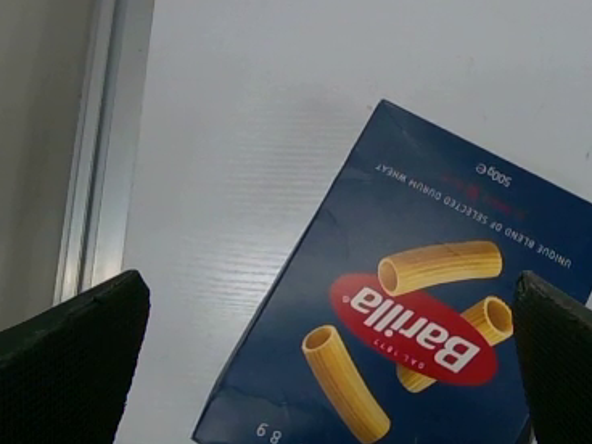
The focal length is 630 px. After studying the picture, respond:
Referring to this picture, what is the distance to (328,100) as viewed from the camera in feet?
1.324

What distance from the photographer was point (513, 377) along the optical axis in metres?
0.292

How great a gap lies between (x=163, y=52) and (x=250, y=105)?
0.228ft

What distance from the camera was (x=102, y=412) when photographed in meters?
0.127

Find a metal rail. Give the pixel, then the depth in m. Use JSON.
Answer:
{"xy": [110, 61], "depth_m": 0.435}

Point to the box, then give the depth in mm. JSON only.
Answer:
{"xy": [412, 343], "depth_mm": 298}

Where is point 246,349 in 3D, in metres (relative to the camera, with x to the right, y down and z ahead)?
(-0.023, 0.061, 0.306)

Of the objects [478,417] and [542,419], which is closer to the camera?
[542,419]

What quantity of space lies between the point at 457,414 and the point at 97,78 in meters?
0.311

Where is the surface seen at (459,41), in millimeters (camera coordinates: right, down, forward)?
(106, -118, 401)

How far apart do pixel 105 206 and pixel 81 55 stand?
111 millimetres

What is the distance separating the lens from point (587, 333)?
9.9 centimetres

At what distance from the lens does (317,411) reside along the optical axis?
0.300 metres

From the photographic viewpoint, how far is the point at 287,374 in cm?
30.3

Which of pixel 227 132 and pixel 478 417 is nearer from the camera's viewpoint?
pixel 478 417

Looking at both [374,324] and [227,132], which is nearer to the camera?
[374,324]

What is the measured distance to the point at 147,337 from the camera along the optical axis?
15.29 inches

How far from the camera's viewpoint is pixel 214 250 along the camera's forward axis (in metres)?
0.394

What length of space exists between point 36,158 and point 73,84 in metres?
0.056
